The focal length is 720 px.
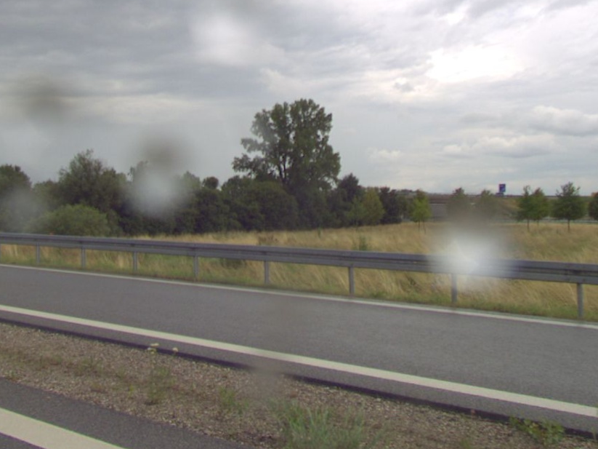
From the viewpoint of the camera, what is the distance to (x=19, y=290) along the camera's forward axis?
1243cm

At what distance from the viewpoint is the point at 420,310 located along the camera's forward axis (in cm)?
1145

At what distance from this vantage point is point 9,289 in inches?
498

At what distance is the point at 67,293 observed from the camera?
1238 centimetres

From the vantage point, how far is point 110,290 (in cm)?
1333

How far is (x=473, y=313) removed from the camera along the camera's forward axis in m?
11.7

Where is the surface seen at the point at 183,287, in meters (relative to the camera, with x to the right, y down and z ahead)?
(-2.35, 1.22, 14.51)

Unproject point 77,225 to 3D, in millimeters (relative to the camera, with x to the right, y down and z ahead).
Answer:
(-22634, 194, 71964)

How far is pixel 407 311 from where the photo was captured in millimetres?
11529

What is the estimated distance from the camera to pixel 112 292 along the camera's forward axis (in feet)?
42.7

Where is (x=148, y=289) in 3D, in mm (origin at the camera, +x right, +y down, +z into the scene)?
(-2838, 1182, 13471)

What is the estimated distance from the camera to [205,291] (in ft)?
44.5

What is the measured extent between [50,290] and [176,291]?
2.32m
